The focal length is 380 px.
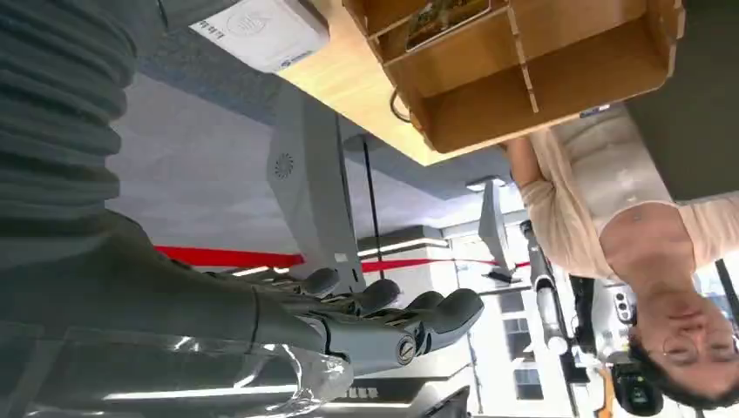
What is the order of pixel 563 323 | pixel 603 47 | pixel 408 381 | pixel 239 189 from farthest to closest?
pixel 408 381 → pixel 239 189 → pixel 563 323 → pixel 603 47

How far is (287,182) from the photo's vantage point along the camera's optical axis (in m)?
1.306

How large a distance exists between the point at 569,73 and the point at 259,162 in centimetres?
241.8

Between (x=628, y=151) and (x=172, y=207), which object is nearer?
(x=628, y=151)

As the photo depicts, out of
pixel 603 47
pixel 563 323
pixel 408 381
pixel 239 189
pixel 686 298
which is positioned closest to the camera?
pixel 603 47

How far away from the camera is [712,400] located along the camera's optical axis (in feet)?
2.209

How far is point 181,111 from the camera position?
5.979 feet

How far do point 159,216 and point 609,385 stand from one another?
3469 mm

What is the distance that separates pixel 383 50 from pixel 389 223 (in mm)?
4660

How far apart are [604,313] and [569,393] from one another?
3.677 m

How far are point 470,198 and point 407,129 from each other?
12.435 feet

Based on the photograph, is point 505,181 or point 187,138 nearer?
point 187,138

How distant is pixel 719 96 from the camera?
0.293 metres

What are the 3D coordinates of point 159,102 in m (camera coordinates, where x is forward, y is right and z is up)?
(1.712, -0.966, 0.498)

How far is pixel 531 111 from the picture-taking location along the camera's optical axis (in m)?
0.327

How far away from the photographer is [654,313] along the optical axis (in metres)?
0.753

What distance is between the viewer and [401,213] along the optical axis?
4.547 m

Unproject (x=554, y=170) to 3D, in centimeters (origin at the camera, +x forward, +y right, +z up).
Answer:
(95.8, 47.0, 10.4)

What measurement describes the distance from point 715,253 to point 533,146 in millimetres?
463

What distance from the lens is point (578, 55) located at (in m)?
0.316

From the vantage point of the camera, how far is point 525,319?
4.852 meters

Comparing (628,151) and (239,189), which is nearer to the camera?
(628,151)

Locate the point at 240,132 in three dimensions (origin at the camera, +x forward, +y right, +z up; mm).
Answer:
(2114, -731, 440)
